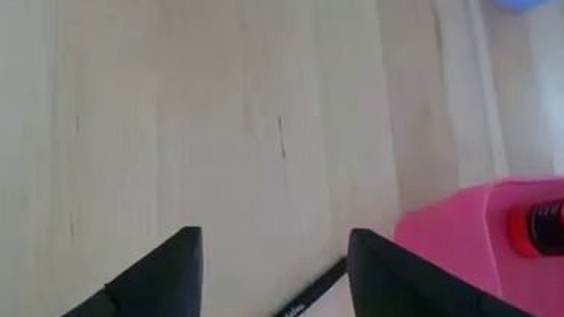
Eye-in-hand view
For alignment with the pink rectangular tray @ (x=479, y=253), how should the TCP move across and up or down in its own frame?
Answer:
Shift 9.4 cm right and 5.3 cm down.
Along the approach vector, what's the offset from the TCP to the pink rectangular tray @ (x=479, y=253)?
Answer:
8.7 cm ahead.
